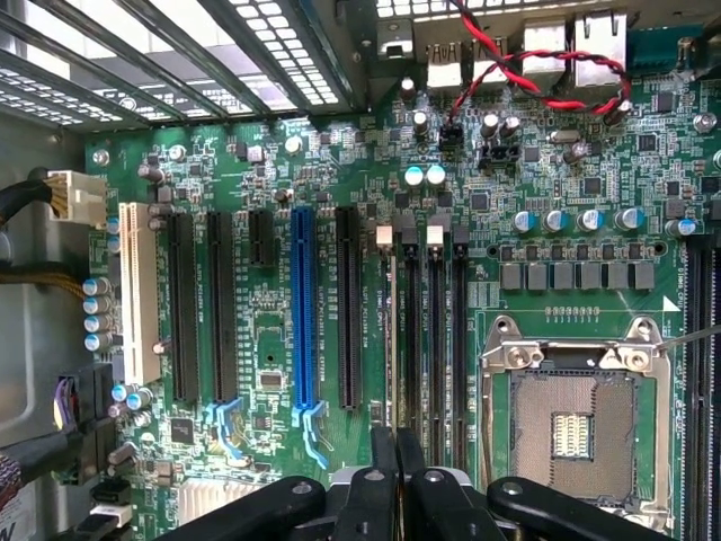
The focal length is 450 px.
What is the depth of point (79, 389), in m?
0.21
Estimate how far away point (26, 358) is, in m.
0.20
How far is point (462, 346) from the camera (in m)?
0.20
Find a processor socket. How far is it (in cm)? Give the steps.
Pixel: (575, 422)
Endpoints: (481, 418), (670, 424)
Size in the image = √((670 - 481)² + (424 - 418)²) = 189 px
Real size ≈ 7.8 cm
Depth = focal length × real size / size in the image = 450 × 7.8 / 189 = 18.6 cm
